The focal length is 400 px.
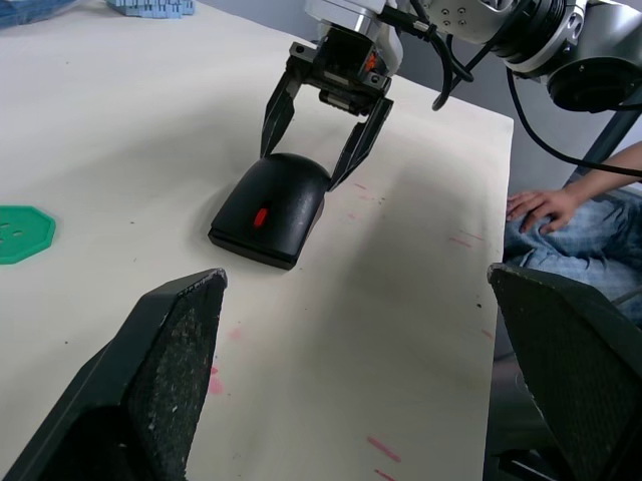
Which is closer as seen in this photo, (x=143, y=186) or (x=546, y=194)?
(x=143, y=186)

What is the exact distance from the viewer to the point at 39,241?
8.54 inches

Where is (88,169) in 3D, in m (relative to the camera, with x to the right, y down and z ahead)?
(-0.177, -0.051, 0.290)

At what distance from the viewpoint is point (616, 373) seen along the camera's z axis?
0.198 ft

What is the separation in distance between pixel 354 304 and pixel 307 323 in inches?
1.39

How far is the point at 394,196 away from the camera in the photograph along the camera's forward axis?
0.36m

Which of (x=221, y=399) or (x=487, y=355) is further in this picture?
(x=487, y=355)

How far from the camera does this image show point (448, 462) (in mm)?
175

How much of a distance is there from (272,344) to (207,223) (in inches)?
4.22

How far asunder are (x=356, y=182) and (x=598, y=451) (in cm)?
31.5

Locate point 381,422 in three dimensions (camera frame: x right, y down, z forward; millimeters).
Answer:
(27, 86, 183)

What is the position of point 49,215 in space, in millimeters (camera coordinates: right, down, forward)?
(-173, -14, 242)

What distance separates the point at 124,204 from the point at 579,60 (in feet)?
1.15

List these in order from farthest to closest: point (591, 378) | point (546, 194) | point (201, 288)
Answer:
point (546, 194) > point (201, 288) > point (591, 378)

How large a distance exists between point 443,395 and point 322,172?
180 mm

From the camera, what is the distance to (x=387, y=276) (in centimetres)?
26.9

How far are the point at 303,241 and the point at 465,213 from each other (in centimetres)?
18.8

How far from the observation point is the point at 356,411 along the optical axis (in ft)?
0.60

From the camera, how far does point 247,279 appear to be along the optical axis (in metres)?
0.24

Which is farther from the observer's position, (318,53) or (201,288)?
(318,53)

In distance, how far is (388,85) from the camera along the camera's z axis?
1.011 feet

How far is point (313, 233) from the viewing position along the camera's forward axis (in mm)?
288

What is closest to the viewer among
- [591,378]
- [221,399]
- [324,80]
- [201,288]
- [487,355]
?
[591,378]
